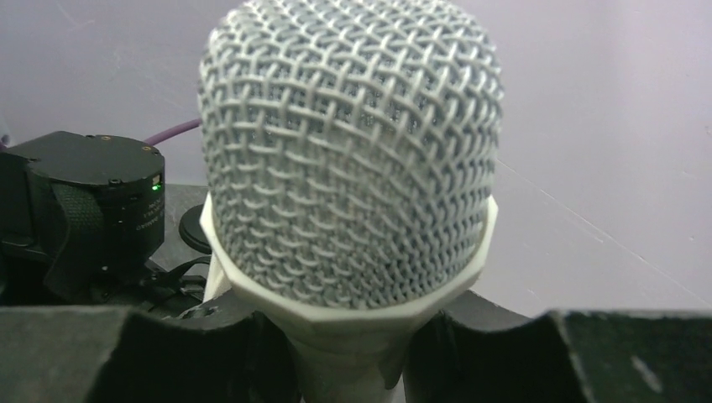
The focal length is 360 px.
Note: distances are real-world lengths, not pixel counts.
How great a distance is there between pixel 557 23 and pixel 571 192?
0.253 metres

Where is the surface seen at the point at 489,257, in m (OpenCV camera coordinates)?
(0.227, 0.092, 0.609)

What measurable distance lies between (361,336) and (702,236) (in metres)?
0.513

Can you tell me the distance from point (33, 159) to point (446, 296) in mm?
190

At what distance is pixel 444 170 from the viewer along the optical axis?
5.7cm

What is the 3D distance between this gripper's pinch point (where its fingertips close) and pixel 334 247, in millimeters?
91

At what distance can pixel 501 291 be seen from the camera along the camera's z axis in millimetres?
589

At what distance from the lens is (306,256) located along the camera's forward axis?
60mm

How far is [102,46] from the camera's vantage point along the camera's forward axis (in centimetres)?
52.1

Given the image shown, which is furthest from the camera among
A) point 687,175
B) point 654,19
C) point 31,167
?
point 654,19

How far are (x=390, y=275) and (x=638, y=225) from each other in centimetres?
52.0

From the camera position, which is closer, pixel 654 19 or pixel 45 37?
pixel 654 19

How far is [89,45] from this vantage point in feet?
1.686

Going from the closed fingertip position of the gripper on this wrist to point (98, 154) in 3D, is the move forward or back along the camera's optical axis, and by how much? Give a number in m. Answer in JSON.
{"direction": "forward", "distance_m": 0.025}

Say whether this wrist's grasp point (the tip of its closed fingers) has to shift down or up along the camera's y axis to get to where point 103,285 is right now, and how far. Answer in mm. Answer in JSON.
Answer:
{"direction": "down", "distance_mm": 27}

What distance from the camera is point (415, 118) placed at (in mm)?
53

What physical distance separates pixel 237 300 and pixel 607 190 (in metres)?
0.536

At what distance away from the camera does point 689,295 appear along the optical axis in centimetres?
40.8

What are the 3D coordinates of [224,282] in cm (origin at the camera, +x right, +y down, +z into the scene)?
(-5.7, 3.5, 15.8)

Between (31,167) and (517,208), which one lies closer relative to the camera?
(31,167)

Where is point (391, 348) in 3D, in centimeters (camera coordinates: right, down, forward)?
(0.8, 3.0, 7.4)

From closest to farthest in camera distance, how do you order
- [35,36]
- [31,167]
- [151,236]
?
1. [31,167]
2. [151,236]
3. [35,36]

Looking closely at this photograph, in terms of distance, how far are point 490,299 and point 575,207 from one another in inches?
7.87

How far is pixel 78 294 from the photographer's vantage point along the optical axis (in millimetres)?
186

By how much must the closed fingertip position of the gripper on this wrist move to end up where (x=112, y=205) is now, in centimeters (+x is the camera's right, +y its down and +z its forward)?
(-11.0, -1.6, 1.7)

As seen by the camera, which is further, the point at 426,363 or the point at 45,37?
the point at 45,37

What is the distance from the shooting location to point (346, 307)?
63 millimetres
